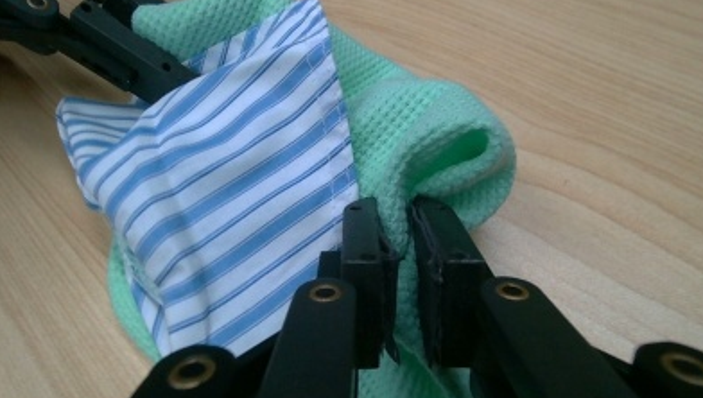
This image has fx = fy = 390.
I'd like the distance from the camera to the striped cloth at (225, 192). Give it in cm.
10.2 cm

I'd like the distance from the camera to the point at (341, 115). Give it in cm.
10.1 cm

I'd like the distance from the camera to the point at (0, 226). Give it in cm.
15.3 cm

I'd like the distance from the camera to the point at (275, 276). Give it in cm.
9.3 cm

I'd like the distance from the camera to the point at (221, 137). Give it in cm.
10.8 cm

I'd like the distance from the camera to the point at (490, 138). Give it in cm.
9.1 cm

